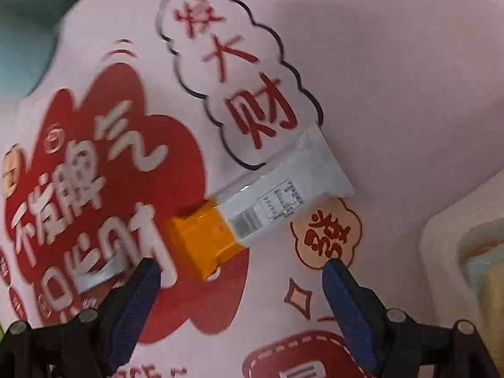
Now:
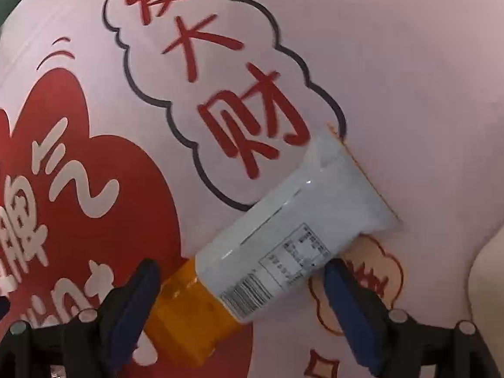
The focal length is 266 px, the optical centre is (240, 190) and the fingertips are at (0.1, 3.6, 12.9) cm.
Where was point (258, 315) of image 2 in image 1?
[254, 242]
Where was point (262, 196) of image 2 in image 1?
[262, 161]
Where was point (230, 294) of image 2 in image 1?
[236, 225]
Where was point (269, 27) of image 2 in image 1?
[277, 47]
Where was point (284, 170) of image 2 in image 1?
[278, 145]
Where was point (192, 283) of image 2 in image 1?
[209, 218]
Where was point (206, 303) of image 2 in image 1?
[218, 228]
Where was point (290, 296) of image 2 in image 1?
[277, 230]
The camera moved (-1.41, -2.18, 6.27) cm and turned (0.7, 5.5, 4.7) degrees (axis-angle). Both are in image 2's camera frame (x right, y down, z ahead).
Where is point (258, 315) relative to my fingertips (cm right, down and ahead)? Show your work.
Same point in image 1: (254, 242)
Lens distortion: too large to triangulate
Estimated depth ≈ 11.1 cm
Right of the camera ≈ 0.8 cm
Down from the camera ≈ 5.7 cm
Offset = (right, down, depth) − fingertips = (0.8, 5.7, 11.1) − (0.1, 3.6, 12.9) = (0.7, 2.1, -1.8) cm
Would closing now pinch that exact spot? maybe
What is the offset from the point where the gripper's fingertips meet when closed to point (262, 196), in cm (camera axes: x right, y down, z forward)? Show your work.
Same point in image 1: (262, 161)
Lens distortion: small
Corrected for the turn = (262, 161) rotated by (-0.7, -5.5, -4.7) degrees = (234, 164)
Disparity in y = 164 − 196 = -32 px
Pixels from centre = 164 − 190 = -26 px
Depth = (focal length × move down − pixels from centre × move ahead) / disparity = (266 × (-2.18) − (-26) × 6.27) / (-32) = (-579.88 − (-163.02)) / (-32) = -416.86 / (-32) = 13.0 cm
Right of the camera = (x − centre x) × depth / focal length = (262 − 240) × 13.0 / 266 = 1.1 cm
Down from the camera = (y − centre y) × depth / focal length = (196 − 190) × 13.0 / 266 = 0.3 cm
Offset = (right, down, depth) − fingertips = (1.1, 0.3, 13.0) − (0.1, 3.6, 12.9) = (1.0, -3.3, 0.1) cm
Would closing now pinch that exact spot? no
